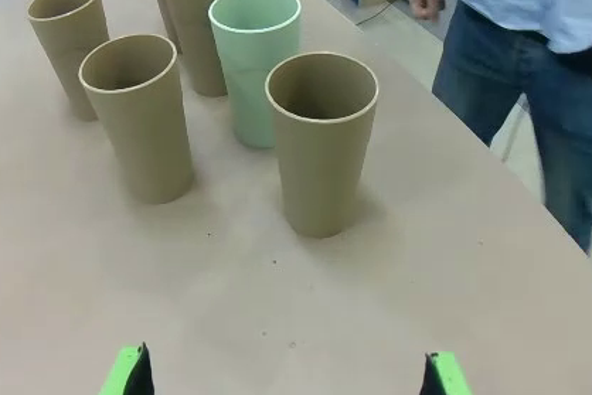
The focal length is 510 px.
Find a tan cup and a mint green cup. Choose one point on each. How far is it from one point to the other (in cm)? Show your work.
Tan cup: at (135, 128), depth ≈ 43.2 cm
Mint green cup: at (248, 40), depth ≈ 44.0 cm
Offset in the image plane ≈ 12.7 cm
Depth offset = 44.0 − 43.2 = 0.8 cm
Distance = √(offset in the image plane² + depth offset²) = √(12.7² + 0.8²) = 12.7 cm
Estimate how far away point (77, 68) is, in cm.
56.2
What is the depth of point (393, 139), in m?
0.562
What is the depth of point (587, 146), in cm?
71.8
